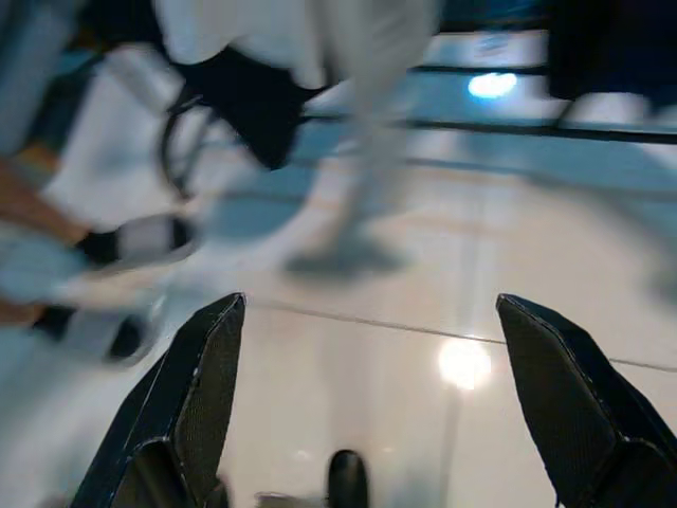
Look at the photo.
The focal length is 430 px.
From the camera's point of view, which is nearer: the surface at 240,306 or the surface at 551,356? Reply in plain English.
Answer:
Depth-wise, of the surface at 240,306 and the surface at 551,356, the nearer is the surface at 551,356.
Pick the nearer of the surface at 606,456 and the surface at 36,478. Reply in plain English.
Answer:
Of the surface at 606,456 and the surface at 36,478, the shallower in depth is the surface at 606,456.
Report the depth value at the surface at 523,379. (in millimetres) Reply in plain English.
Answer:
The distance from the camera to the surface at 523,379 comes out to 100 mm.
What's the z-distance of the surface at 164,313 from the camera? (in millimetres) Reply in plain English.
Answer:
From where the picture was taken, the surface at 164,313 is about 859 mm away.
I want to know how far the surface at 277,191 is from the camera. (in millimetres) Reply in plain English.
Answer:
By my estimate, the surface at 277,191 is 927 mm from the camera.
